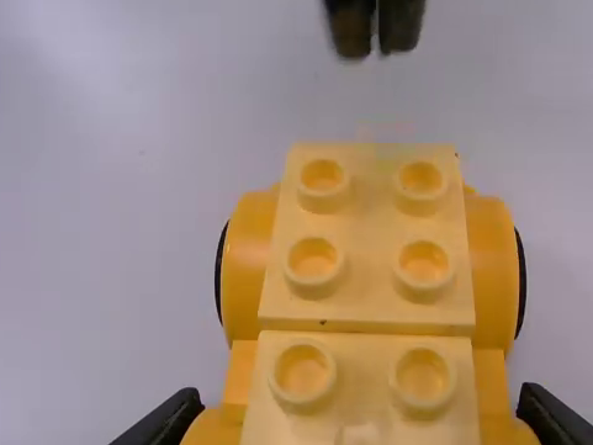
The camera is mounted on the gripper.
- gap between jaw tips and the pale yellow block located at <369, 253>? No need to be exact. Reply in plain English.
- The distance from the fingertips to the pale yellow block located at <369, 253> is 4 cm.
